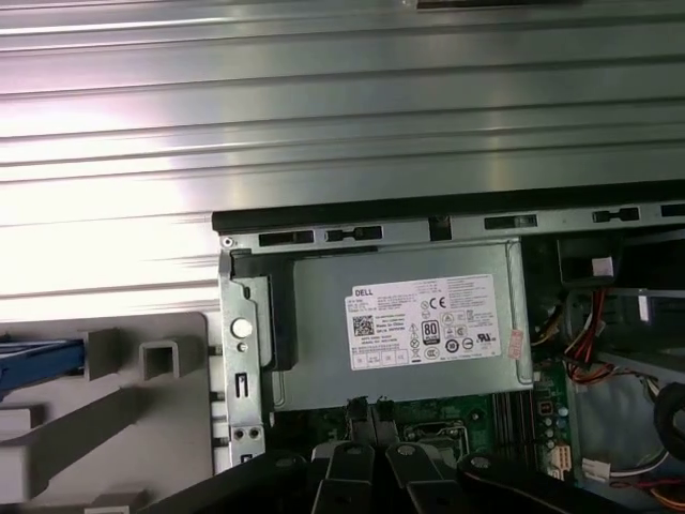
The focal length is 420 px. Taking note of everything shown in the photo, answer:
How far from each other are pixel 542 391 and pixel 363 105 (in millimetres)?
294

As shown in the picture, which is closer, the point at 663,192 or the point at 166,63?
the point at 663,192

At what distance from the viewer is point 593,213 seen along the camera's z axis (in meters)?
0.212

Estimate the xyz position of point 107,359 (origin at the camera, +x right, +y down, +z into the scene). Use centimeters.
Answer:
(-19.3, 8.0, 34.5)

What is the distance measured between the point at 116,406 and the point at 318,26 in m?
0.369

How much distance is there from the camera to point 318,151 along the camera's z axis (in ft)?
1.249

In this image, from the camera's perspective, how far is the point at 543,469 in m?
0.350

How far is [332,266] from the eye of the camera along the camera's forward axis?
21.6 centimetres

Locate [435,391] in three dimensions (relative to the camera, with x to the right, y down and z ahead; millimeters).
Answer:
(47, 66, 215)

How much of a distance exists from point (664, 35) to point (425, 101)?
0.773ft

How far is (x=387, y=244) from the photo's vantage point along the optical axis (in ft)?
0.688

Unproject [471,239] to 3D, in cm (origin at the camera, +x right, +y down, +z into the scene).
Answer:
(6.5, -1.2, 21.3)

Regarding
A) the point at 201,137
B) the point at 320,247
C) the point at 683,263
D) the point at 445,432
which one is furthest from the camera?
the point at 201,137

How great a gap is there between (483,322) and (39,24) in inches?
18.08

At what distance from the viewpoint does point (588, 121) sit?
0.387 m

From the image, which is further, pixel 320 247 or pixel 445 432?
pixel 445 432

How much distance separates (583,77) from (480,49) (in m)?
0.101

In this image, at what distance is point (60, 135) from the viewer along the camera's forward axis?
1.238 ft

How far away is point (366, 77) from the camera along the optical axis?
38.5 cm

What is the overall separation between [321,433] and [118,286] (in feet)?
0.715

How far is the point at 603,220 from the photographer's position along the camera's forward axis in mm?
212

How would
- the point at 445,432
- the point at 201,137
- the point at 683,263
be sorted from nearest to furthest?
the point at 683,263, the point at 445,432, the point at 201,137

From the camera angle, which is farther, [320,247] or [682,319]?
[682,319]
